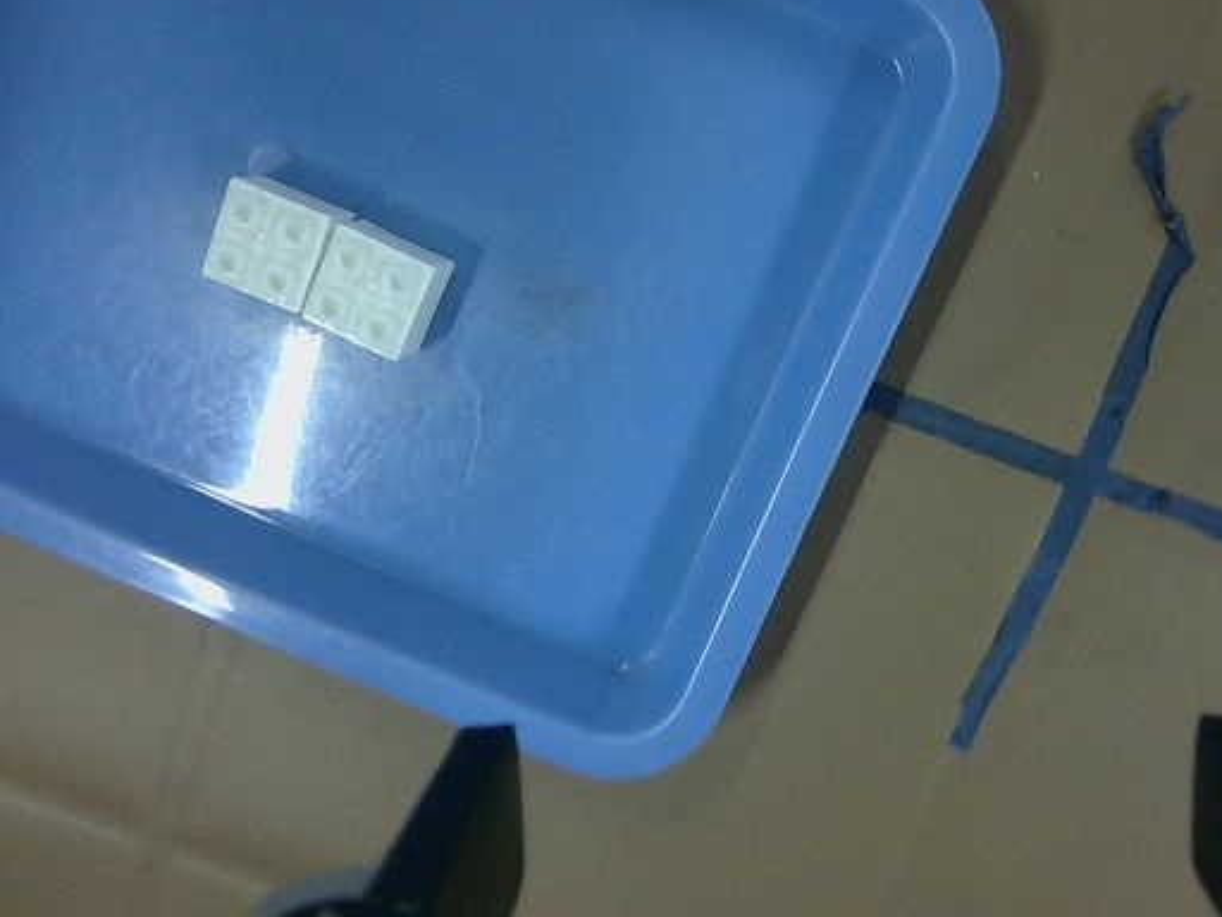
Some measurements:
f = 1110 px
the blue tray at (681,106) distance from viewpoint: 340 millimetres
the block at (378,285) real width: 35 millimetres
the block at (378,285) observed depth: 334 millimetres
